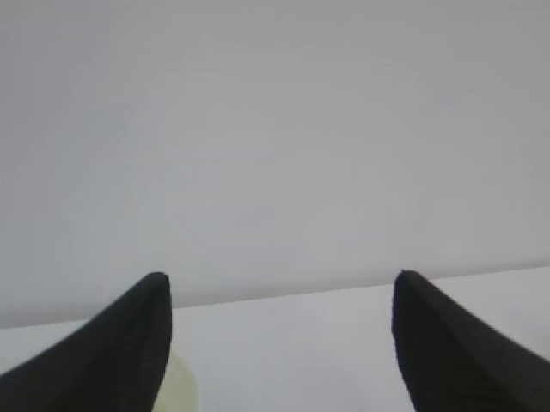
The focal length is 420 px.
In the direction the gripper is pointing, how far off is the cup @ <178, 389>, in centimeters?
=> 7.2 cm
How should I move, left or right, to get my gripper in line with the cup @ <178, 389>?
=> left
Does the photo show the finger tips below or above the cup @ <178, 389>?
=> above
